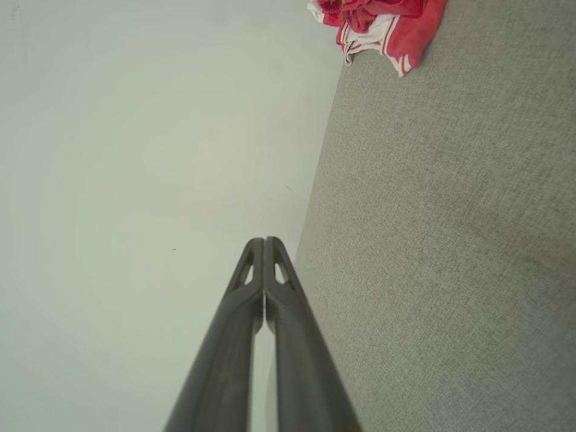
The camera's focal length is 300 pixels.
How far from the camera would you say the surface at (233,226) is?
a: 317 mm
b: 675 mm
b
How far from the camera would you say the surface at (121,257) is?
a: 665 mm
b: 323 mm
a
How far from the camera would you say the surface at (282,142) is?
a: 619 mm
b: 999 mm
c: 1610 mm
a
